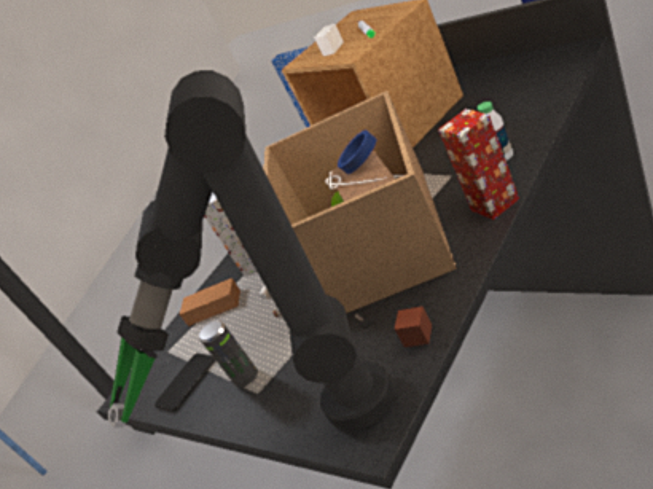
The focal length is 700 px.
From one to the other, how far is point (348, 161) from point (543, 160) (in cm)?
41.3

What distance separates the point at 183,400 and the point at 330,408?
1.244ft

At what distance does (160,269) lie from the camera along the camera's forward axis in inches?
41.04

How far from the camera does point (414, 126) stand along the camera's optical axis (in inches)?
69.60

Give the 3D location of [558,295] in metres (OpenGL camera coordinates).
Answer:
(0.822, -0.180, -2.457)

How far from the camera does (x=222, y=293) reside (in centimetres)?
154.6

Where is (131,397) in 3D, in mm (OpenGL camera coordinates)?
(-299, -234, -1072)

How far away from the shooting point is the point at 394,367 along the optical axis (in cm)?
118.0

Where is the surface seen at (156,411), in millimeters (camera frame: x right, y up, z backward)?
(-336, -331, -1383)

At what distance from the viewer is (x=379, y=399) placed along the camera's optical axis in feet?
3.57

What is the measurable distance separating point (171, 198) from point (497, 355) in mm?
1675

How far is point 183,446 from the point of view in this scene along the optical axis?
8.932ft

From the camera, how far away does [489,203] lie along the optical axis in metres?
1.36

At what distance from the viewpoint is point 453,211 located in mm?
1469

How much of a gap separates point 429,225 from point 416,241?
3.9 cm

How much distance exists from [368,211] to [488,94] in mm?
745

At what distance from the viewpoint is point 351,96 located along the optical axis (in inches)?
77.29
